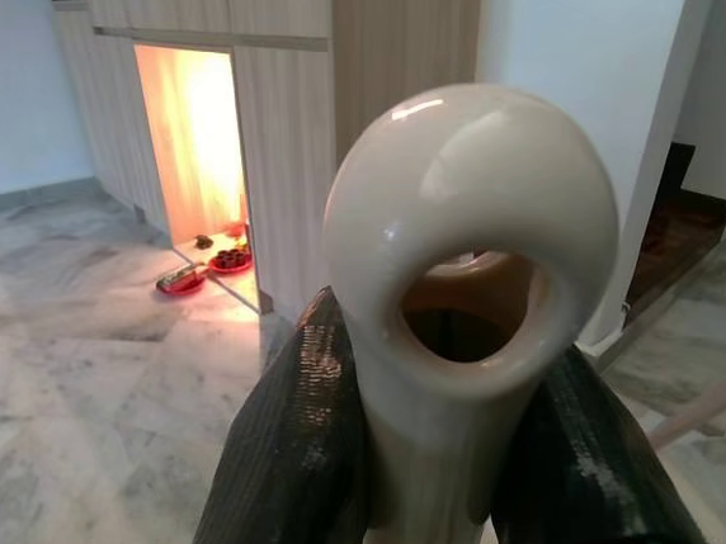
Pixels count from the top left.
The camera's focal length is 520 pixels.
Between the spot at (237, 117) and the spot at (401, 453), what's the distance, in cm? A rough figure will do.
133 cm
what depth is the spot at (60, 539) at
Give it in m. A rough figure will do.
0.93 m
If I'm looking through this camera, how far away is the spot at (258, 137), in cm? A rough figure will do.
125 cm
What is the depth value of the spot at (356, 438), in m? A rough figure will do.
0.06 m
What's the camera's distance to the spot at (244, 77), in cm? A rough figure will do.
122 cm
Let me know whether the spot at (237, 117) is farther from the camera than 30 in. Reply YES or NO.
YES
